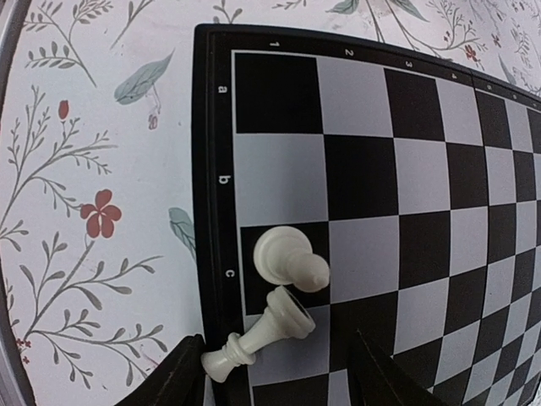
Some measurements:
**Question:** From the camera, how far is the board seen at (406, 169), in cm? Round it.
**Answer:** 11 centimetres

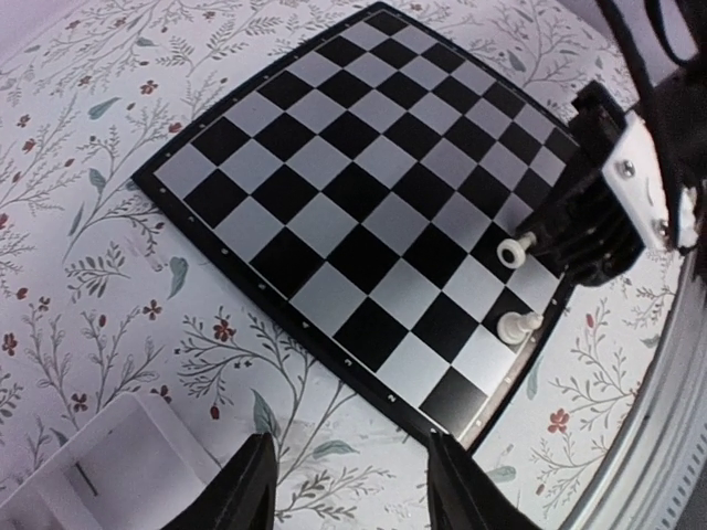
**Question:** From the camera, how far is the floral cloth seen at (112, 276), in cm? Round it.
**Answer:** 22 centimetres

